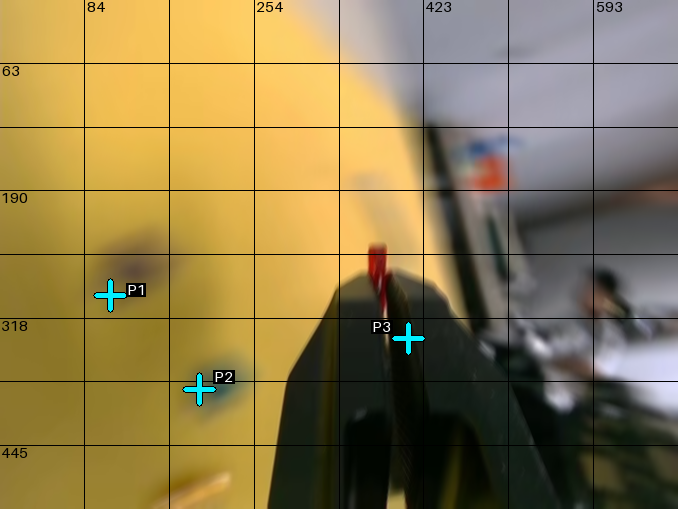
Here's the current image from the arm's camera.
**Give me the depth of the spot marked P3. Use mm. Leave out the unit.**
71

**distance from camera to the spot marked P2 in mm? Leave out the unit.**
161

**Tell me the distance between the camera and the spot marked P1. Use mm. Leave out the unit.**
140

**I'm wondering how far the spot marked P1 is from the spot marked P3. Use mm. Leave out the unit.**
113

